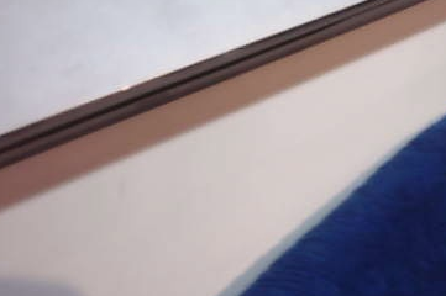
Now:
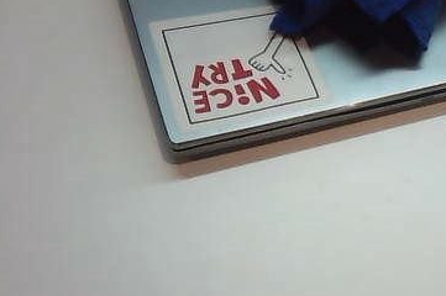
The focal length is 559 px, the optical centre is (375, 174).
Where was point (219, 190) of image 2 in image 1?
out of view
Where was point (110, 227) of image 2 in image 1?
out of view
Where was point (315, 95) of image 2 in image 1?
out of view
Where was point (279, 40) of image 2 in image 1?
out of view
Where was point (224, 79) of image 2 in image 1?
out of view
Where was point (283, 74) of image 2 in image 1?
out of view
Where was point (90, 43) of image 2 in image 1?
out of view
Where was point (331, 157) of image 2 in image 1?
out of view
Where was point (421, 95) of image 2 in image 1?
[135, 99]
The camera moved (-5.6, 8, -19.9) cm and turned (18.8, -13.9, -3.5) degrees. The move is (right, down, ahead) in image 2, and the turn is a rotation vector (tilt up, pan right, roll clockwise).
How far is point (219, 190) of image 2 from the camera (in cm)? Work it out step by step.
In image 1: out of view, so can't triangulate
Estimated depth ≈ 31.5 cm
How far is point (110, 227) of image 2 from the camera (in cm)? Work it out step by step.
In image 1: out of view, so can't triangulate
Estimated depth ≈ 29.4 cm
